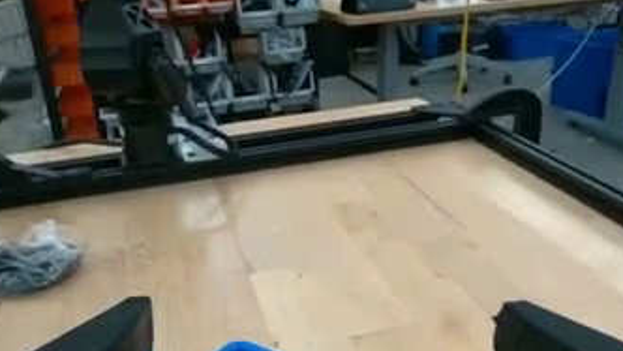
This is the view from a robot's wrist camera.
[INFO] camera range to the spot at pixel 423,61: 3.780 meters
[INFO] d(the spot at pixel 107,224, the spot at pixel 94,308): 0.146 meters
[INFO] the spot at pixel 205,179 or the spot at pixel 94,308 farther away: the spot at pixel 205,179
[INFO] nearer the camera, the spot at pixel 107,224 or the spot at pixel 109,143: the spot at pixel 107,224
